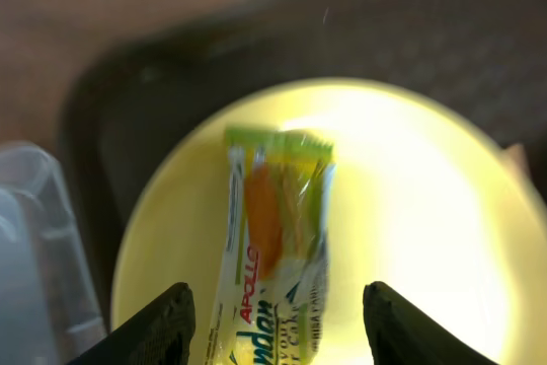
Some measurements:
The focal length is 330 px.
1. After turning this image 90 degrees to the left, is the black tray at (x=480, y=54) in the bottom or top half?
top
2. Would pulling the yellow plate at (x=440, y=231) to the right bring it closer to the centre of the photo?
no
